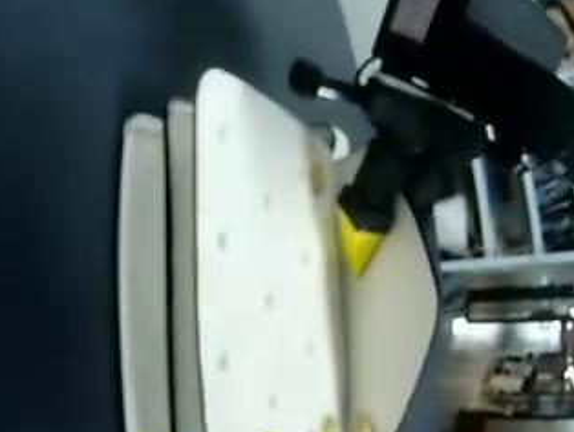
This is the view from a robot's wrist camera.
Query: Quick one: depth of the surface at column 161, row 213? Give it in m. Return JSON.
Result: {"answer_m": 0.18}
Query: What's the distance from my viewpoint to the surface at column 165, row 101? Give it in m. Return JSON.
Result: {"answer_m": 0.21}
Query: Estimate the camera's range to the surface at column 476, row 202. Give it in m. Return JSON.
Result: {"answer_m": 2.42}
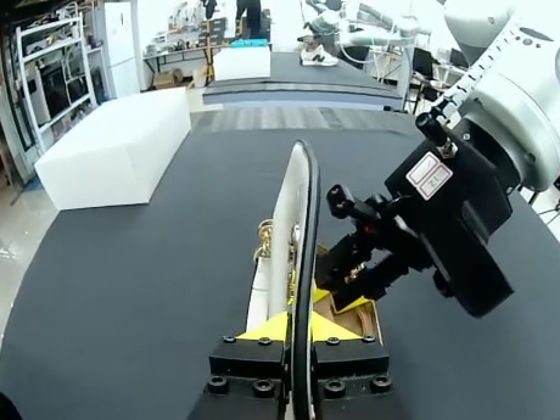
Query: Quick one: depth of the surface at column 182, row 107? Give it in m. Return JSON.
Result: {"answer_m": 0.69}
Query: What's the distance from my viewpoint to the surface at column 106, row 350? Give it in m. Return JSON.
Result: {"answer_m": 0.26}
Query: Estimate the camera's range to the surface at column 390, row 73. Give it in m. Return JSON.
Result: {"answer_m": 4.26}
